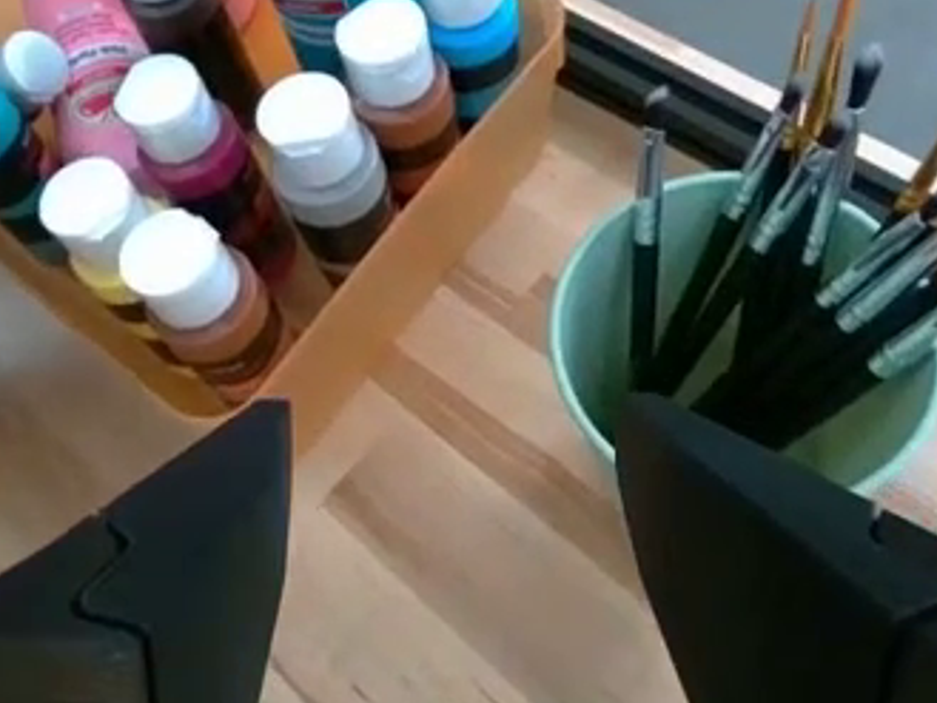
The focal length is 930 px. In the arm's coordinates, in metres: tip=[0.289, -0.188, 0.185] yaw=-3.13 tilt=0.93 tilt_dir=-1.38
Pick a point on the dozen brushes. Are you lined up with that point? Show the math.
Dozen brushes: at (867, 266)
Going straight down, the gripper lands at: (576, 665)
Offset right in the image ≈ 0.076 m
Offset up in the image ≈ 0.063 m
Image right, in the arm's axes = (cos(yaw), sin(yaw)) = (cos(-3.13), sin(-3.13)) = (-1.000, -0.012)
Image up, in the arm's axes = (-sin(yaw), cos(yaw)) = (0.012, -1.000)
Move = offset right · image right + offset up · image up = 0.076 · (-1.000, -0.012) + 0.063 · (0.012, -1.000) = (-0.075, -0.064) m
New position = tip + move = (0.289, -0.188) + (-0.075, -0.064) = (0.214, -0.252) m
Length of the move = √((-0.075)² + (-0.064)²) = 0.099 m
Lined up (within 0.02 m)? 0.099 ≥ 0.02, so no
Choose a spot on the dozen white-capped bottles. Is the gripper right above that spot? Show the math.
Dozen white-capped bottles: at (297, 143)
Going straight down, the gripper lands at: (576, 665)
Offset right in the image ≈ -0.057 m
Offset up in the image ≈ 0.123 m
Image right, in the arm's axes = (cos(yaw), sin(yaw)) = (cos(-3.13), sin(-3.13)) = (-1.000, -0.012)
Image up, in the arm's axes = (-sin(yaw), cos(yaw)) = (0.012, -1.000)
Move = offset right · image right + offset up · image up = -0.057 · (-1.000, -0.012) + 0.123 · (0.012, -1.000) = (0.058, -0.122) m
New position = tip + move = (0.289, -0.188) + (0.058, -0.122) = (0.347, -0.310) m
Length of the move = √(0.058² + (-0.122)²) = 0.135 m
Lined up (within 0.02 m)? 0.135 ≥ 0.02, so no
